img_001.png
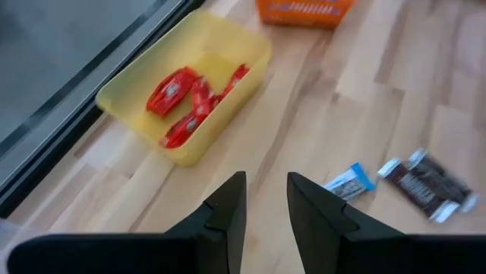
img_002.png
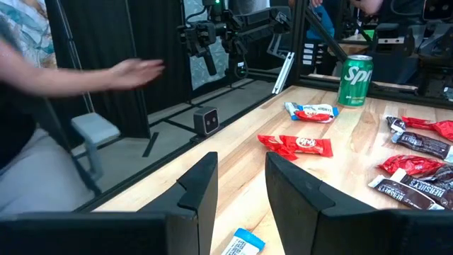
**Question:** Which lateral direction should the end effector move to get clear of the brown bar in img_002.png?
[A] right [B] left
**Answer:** [B]

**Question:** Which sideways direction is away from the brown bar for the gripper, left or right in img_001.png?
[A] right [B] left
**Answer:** [B]

